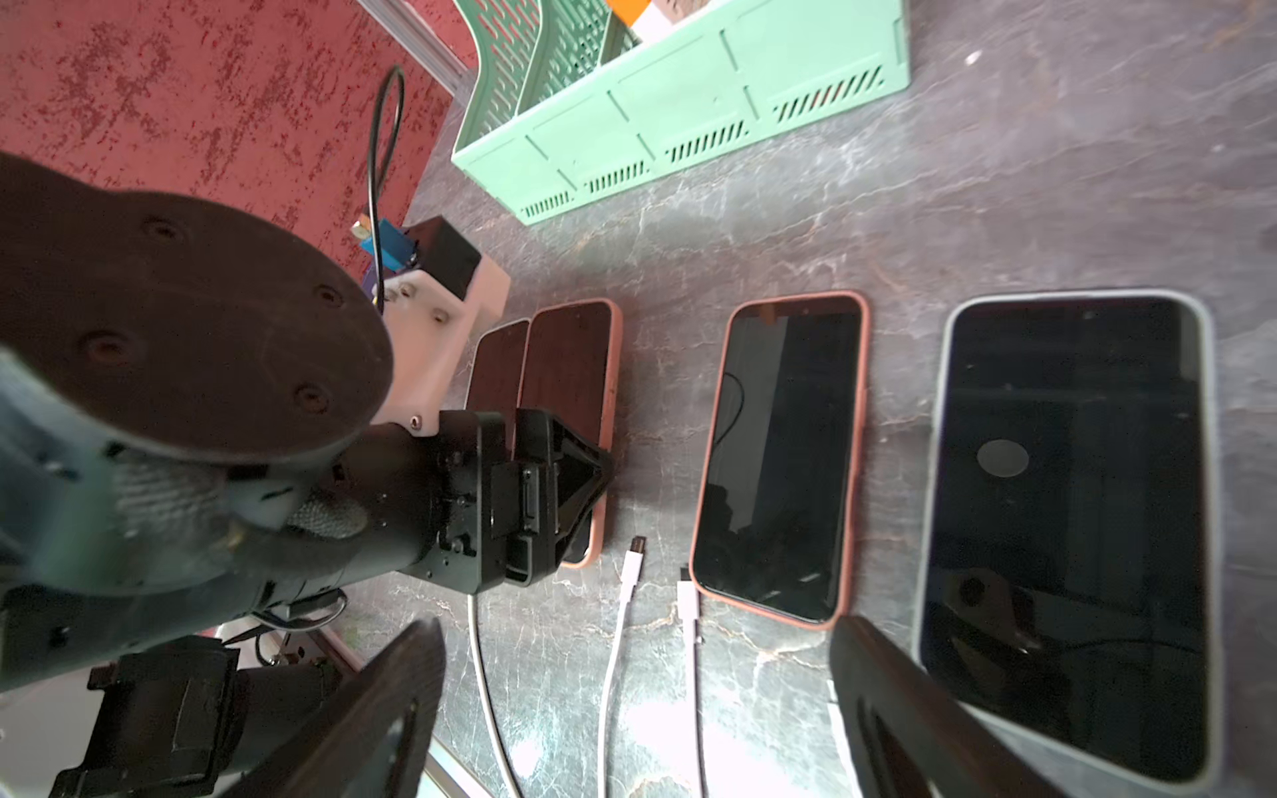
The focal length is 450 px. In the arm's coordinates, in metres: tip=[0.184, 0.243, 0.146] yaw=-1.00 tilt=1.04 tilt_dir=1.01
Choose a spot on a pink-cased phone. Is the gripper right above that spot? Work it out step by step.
Pink-cased phone: at (780, 455)
Where the gripper would land: (811, 634)
Error right in the image ≈ -0.003 m
Error up in the image ≈ 0.075 m
Image right, in the arm's axes = (cos(yaw), sin(yaw)) = (cos(-1.00), sin(-1.00)) = (0.540, -0.841)
Image up, in the arm's axes = (-sin(yaw), cos(yaw)) = (0.841, 0.540)
Move = error right * image right + error up * image up = -0.003 * (0.540, -0.841) + 0.075 * (0.841, 0.540) = (0.061, 0.043) m
New position = tip + move = (0.184, 0.243) + (0.061, 0.043) = (0.245, 0.286) m
Length of the move = sqrt(0.061^2 + 0.043^2) = 0.075 m
Lined up (within 0.02 m)? 0.075 >= 0.02, so no
